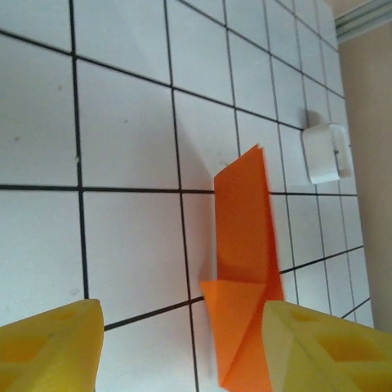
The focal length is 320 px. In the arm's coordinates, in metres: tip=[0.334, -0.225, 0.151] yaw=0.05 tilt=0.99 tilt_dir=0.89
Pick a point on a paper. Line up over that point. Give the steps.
Paper: at (243, 246)
Where the gripper would land: (12, 289)
Gap right in the picture ≈ 0.163 m
Gap up in the picture ≈ 0.031 m
Picture right, in the arm's axes = (cos(yaw), sin(yaw)) = (cos(0.05), sin(0.05)) = (0.999, 0.050)
Picture up, in the arm's axes = (-sin(yaw), cos(yaw)) = (-0.050, 0.999)
Move = gap right * picture right + gap up * picture up = 0.163 * (0.999, 0.050) + 0.031 * (-0.050, 0.999) = (0.161, 0.039) m
New position = tip + move = (0.334, -0.225) + (0.161, 0.039) = (0.495, -0.186) m
Distance to move = sqrt(0.161^2 + 0.039^2) = 0.166 m
Lined up already (within 0.02 m)? 0.166 >= 0.02, so no
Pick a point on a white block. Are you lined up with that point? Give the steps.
White block: at (322, 154)
Where the gripper would land: (12, 289)
Gap right in the picture ≈ 0.399 m
Gap up in the picture ≈ 0.176 m
Picture right, in the arm's axes = (cos(yaw), sin(yaw)) = (cos(0.05), sin(0.05)) = (0.999, 0.050)
Picture up, in the arm's axes = (-sin(yaw), cos(yaw)) = (-0.050, 0.999)
Move = gap right * picture right + gap up * picture up = 0.399 * (0.999, 0.050) + 0.176 * (-0.050, 0.999) = (0.390, 0.196) m
New position = tip + move = (0.334, -0.225) + (0.390, 0.196) = (0.724, -0.029) m
Distance to move = sqrt(0.390^2 + 0.196^2) = 0.436 m
Lined up (within 0.02 m)? 0.436 >= 0.02, so no
